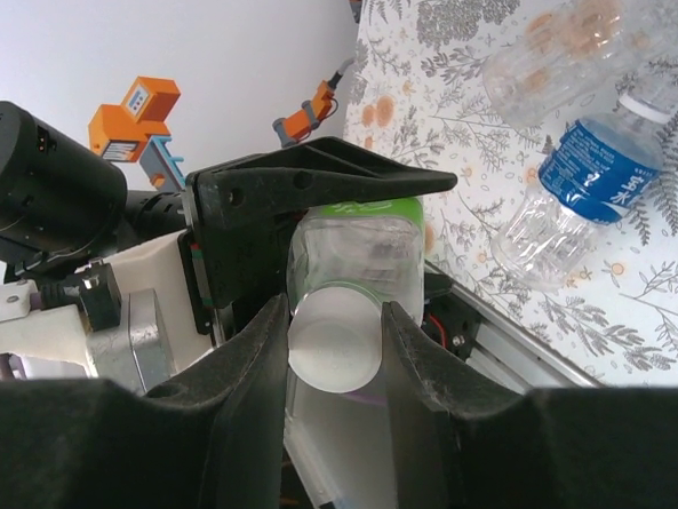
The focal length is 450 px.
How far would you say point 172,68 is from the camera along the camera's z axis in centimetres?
60.6

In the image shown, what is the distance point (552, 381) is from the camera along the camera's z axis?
39.0 centimetres

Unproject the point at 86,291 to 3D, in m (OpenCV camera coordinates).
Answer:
(-0.081, 0.012, 0.144)

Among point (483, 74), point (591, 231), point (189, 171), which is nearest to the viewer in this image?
point (591, 231)

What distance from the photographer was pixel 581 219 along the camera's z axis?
1.144ft

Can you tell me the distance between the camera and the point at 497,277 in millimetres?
436

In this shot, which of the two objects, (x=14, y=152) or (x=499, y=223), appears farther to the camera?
(x=499, y=223)

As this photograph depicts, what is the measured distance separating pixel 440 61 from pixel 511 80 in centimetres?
10.9

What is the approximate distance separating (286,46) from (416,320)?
0.599 meters

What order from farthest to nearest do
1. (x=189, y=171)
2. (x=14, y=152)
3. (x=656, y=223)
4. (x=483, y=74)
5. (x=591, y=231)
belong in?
(x=189, y=171) > (x=483, y=74) > (x=591, y=231) > (x=656, y=223) > (x=14, y=152)

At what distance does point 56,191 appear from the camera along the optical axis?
0.204m

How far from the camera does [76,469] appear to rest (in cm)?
3.3

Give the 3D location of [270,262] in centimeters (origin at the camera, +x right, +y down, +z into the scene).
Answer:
(-3.4, 0.4, 22.6)

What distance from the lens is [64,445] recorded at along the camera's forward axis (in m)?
0.032

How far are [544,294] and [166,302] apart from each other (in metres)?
0.325

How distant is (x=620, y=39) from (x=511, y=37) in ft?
0.343

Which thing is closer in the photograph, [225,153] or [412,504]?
[412,504]

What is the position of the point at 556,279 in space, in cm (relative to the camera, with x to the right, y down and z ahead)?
(18.2, 2.1, 37.5)

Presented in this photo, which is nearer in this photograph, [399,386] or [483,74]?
[399,386]

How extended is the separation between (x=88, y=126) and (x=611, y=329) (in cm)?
63.7

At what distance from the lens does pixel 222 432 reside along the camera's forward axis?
58 mm

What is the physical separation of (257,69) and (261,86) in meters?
0.025

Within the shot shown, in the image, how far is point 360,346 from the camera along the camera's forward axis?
0.463 feet
